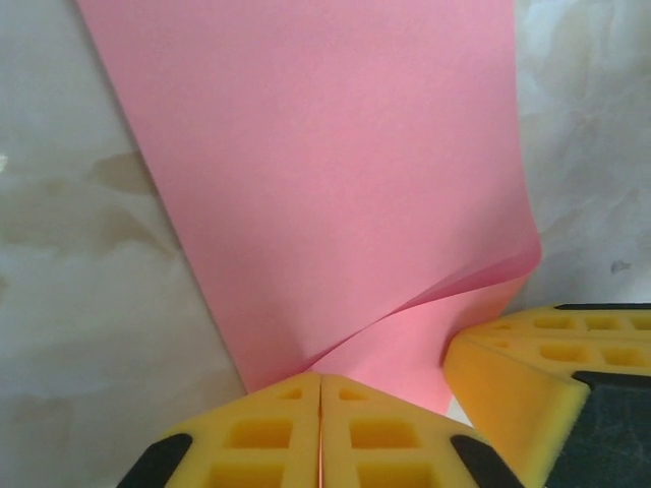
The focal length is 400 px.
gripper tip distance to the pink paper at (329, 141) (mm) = 58
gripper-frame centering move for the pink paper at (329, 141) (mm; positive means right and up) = [1, 54]
